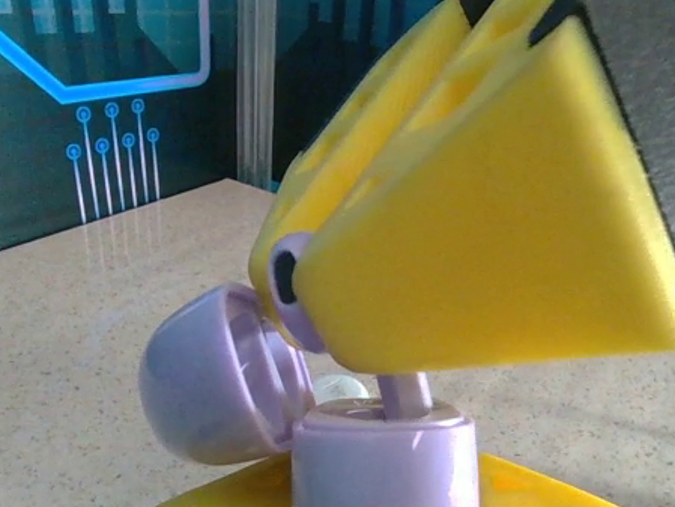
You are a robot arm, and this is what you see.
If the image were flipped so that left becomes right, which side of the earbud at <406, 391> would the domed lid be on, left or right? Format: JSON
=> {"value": "right"}
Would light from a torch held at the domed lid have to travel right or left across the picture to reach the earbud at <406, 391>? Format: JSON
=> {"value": "right"}
